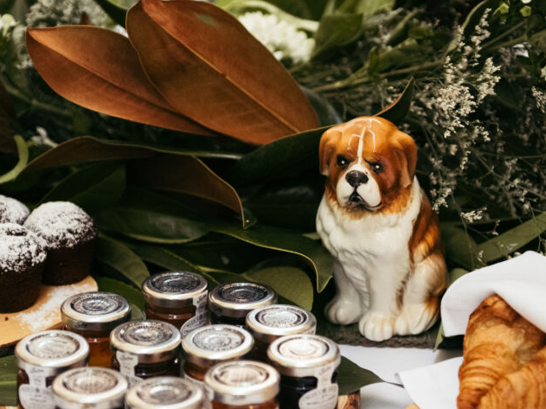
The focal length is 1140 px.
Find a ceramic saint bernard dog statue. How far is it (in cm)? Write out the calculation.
Location: (379, 230)
Opposite edges: (359, 117), (397, 333)
Size in pixels = sqrt((397 - 359)^2 + (333 - 117)^2) = 219 px
Physical size: about 15.3 cm
Distance = focal length * physical size / size in pixels = 1140 * 15.3 / 219 = 79.6 cm
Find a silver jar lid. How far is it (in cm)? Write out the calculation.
Location: (164, 400)
Opposite edges: (126, 402), (202, 399)
Size in pixels = sqrt((202 - 126)^2 + (402 - 399)^2) = 76 px
Physical size: about 4.1 cm
Distance = focal length * physical size / size in pixels = 1140 * 4.1 / 76 = 61.5 cm
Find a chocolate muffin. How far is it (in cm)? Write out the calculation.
Location: (8, 267)
Opposite edges: (6, 312), (9, 224)
Size in pixels = sqrt((9 - 6)^2 + (312 - 224)^2) = 88 px
Physical size: about 6.2 cm
Distance = focal length * physical size / size in pixels = 1140 * 6.2 / 88 = 80.3 cm
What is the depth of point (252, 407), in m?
0.629
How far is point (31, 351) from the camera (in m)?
0.657
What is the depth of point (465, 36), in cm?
89.7
